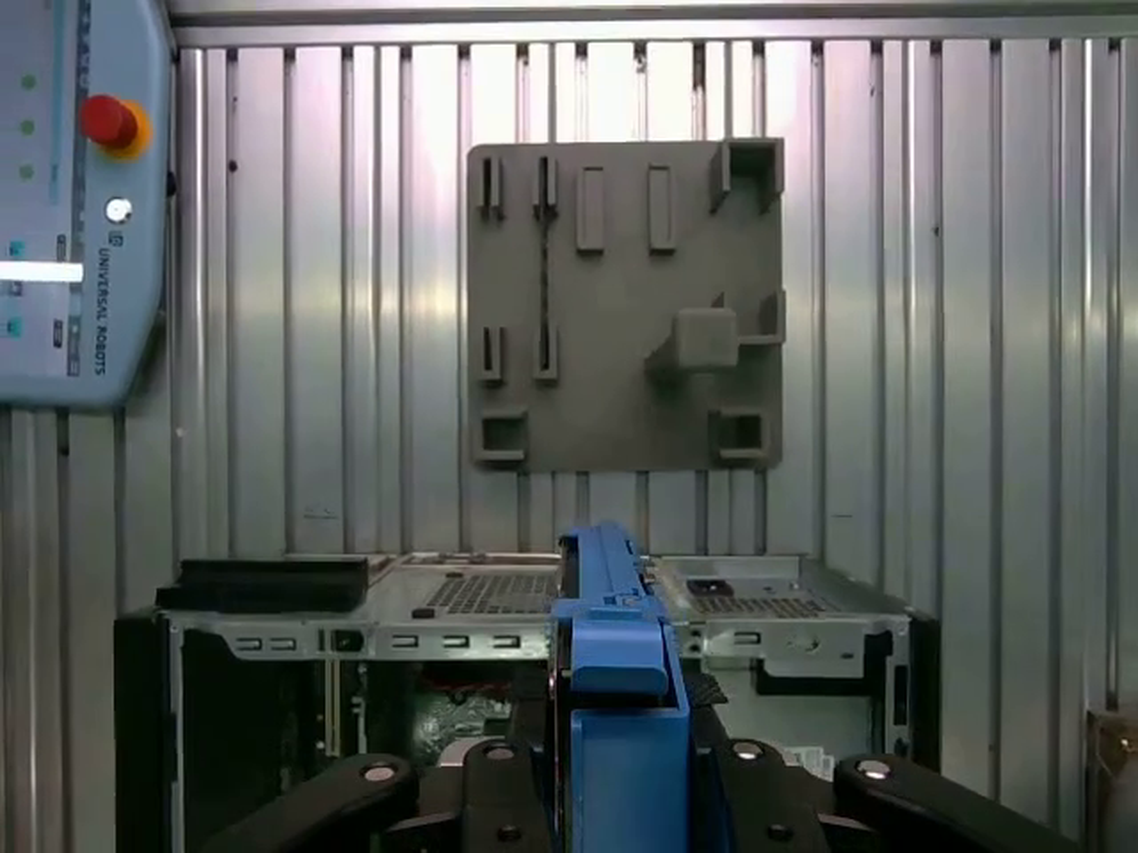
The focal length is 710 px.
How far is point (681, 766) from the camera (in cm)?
12.5
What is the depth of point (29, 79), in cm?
44.6
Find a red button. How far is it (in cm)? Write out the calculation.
Location: (109, 123)
Edge pixels: (98, 143), (119, 102)
Apparent size = √((119 − 98)² + (143 − 102)²) = 46 px
True size ≈ 2.8 cm
Distance from the camera = focal length × true size / apparent size = 710 × 2.8 / 46 = 43.2 cm
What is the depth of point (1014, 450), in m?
0.474
